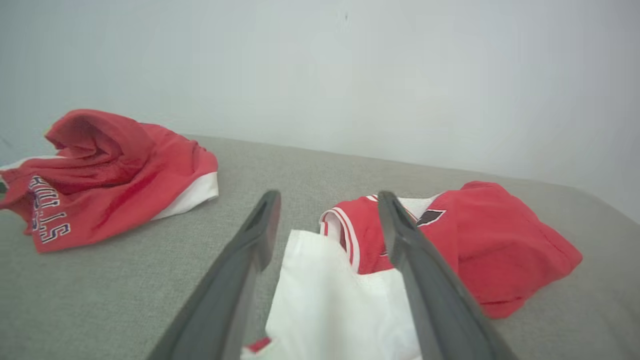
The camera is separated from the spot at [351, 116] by 24.6 inches.
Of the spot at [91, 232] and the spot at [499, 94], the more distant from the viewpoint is the spot at [499, 94].
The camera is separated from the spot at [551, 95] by 24.3 inches.
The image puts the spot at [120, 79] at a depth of 21.8 inches.
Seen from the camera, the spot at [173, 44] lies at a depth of 20.7 inches.
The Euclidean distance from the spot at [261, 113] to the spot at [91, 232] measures 18.3 inches.
